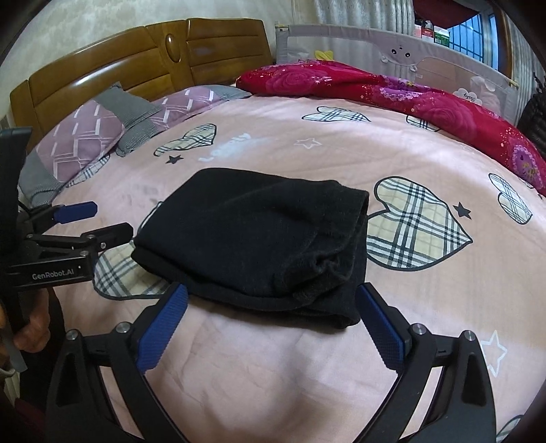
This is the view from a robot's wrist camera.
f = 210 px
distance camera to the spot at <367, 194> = 17 centimeters.
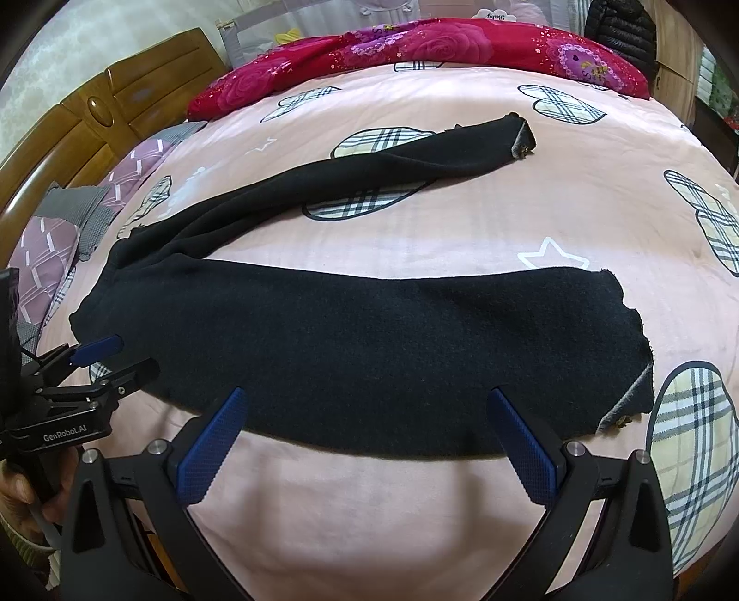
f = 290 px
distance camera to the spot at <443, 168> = 24 centimeters.
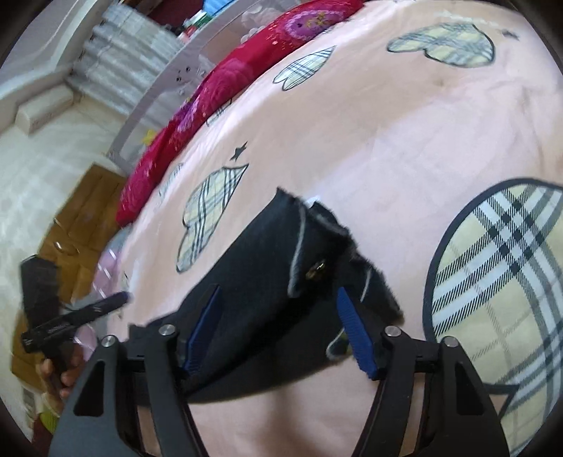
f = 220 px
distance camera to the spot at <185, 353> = 6 centimeters.
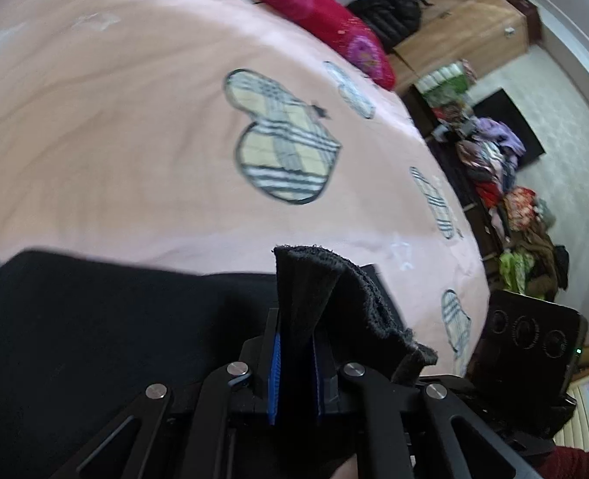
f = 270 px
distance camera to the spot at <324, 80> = 51 centimeters.
